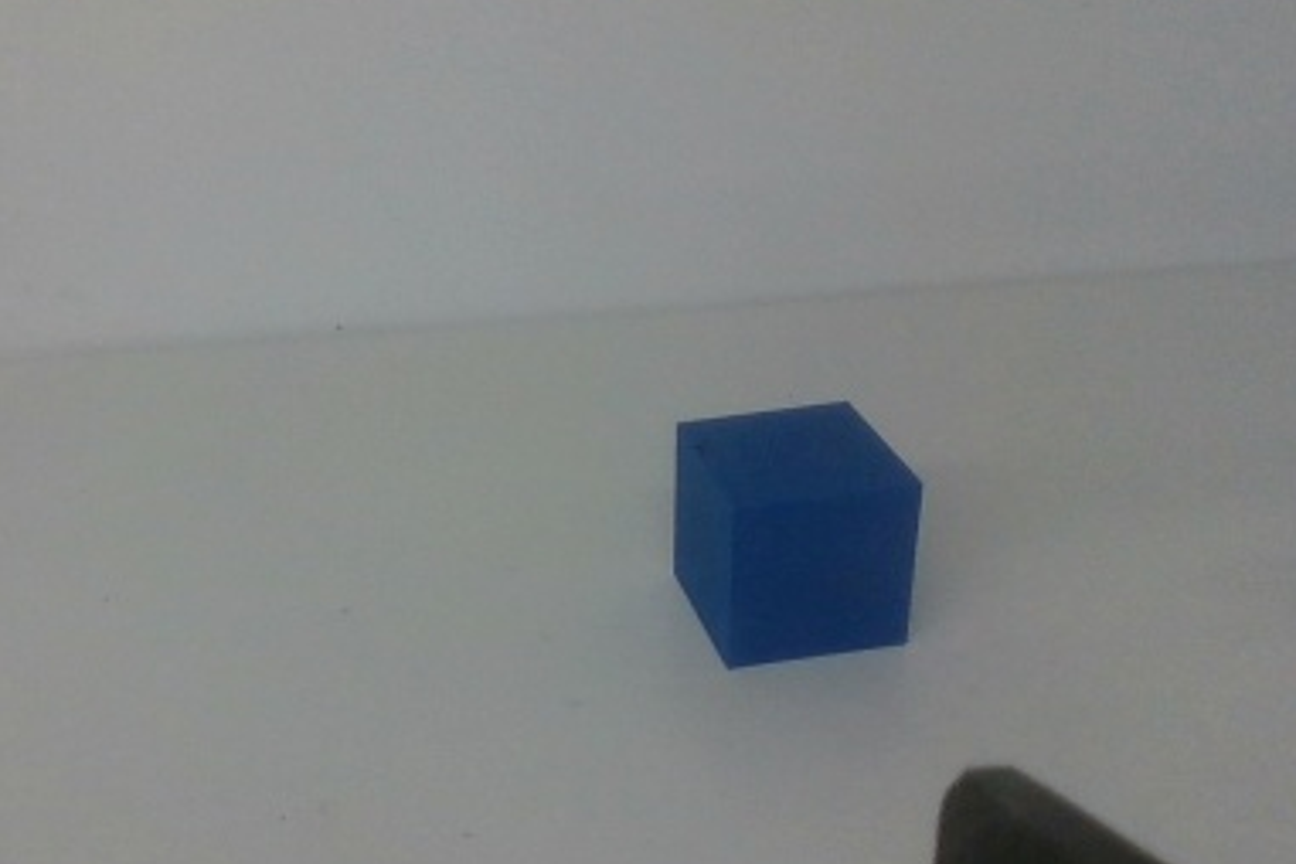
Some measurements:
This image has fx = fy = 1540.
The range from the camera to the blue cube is 40cm.
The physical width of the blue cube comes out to 7cm.
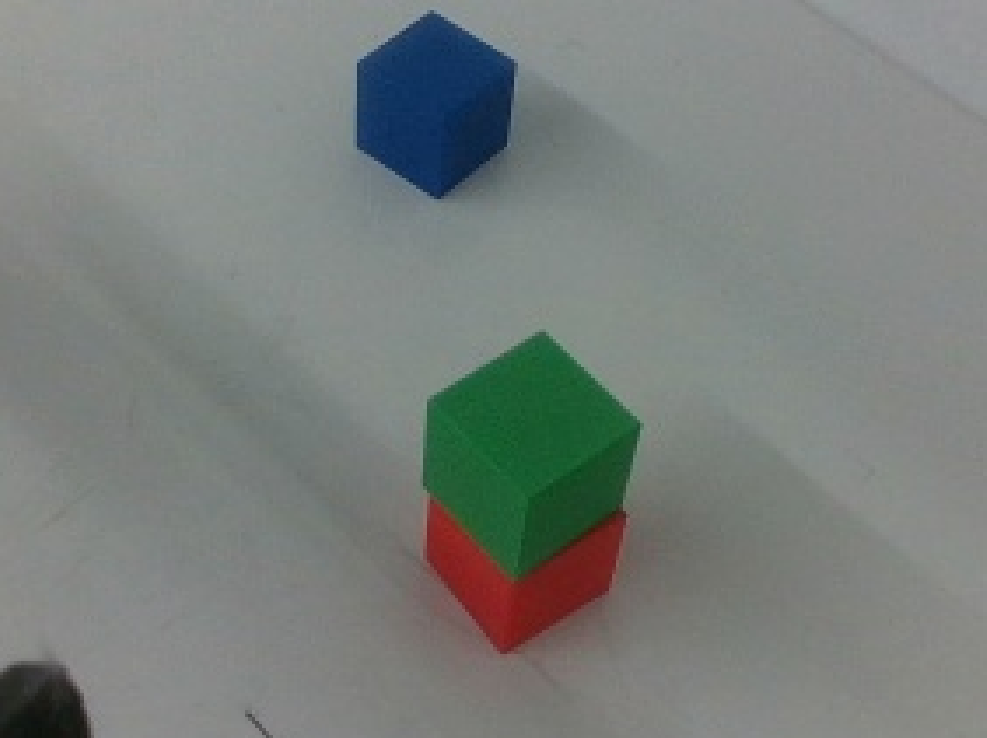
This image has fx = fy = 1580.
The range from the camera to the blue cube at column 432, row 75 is 67cm.
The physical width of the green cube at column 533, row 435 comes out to 7cm.
